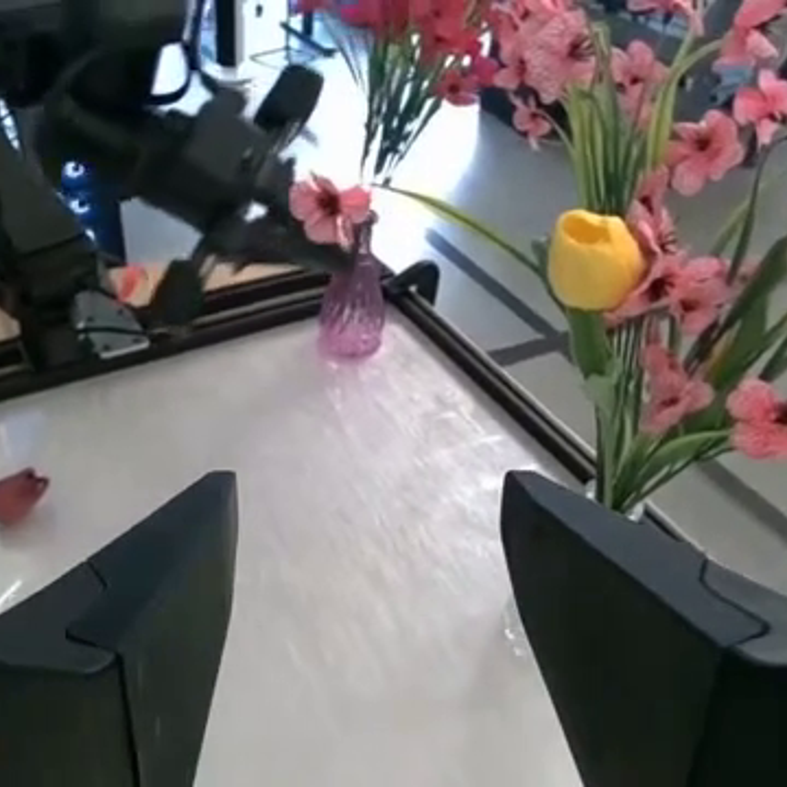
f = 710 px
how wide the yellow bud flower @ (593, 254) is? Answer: 3.5 cm.
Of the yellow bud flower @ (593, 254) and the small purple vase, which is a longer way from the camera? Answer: The small purple vase.
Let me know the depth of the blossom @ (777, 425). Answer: 27.2 cm.
